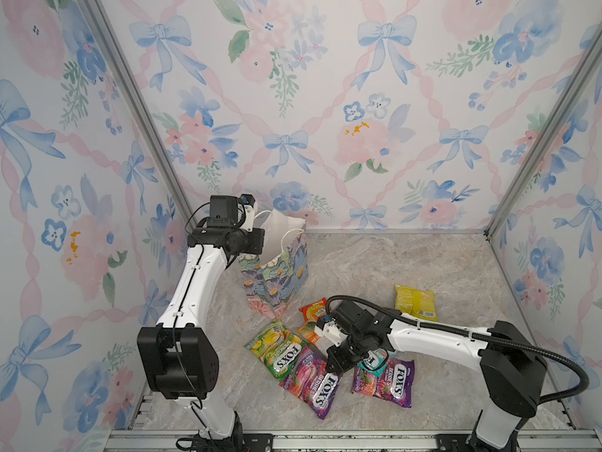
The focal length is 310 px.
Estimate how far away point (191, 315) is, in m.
0.480
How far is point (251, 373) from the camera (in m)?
0.879
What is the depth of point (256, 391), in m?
0.847
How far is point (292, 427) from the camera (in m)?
0.791
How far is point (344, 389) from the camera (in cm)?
84.9
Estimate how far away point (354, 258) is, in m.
1.149
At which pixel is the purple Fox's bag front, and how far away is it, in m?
(395, 382), 0.832 m
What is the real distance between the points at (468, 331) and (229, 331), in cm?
70.5
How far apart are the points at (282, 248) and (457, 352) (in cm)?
48.1
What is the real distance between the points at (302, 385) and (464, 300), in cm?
60.6
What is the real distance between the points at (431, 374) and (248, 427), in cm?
51.9
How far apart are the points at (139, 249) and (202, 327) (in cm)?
56.5
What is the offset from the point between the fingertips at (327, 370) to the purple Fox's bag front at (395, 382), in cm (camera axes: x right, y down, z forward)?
18.4, 3.9, 1.7
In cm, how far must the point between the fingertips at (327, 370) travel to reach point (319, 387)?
4.6
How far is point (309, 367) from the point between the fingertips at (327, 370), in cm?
5.0
